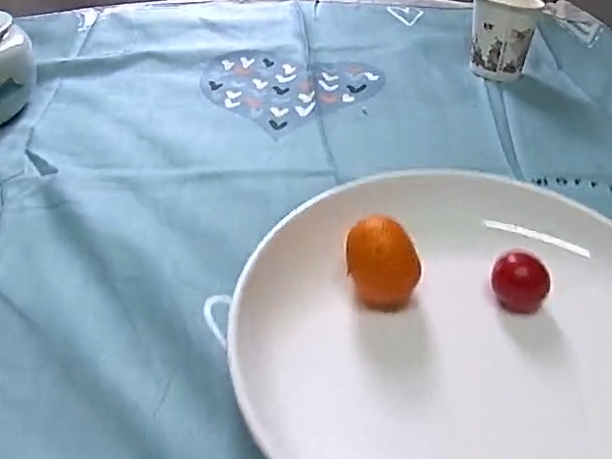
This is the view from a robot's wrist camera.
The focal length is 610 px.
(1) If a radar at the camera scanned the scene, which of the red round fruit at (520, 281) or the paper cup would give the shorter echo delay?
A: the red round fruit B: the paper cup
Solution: A
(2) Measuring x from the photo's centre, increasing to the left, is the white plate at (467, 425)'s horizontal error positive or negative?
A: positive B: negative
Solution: B
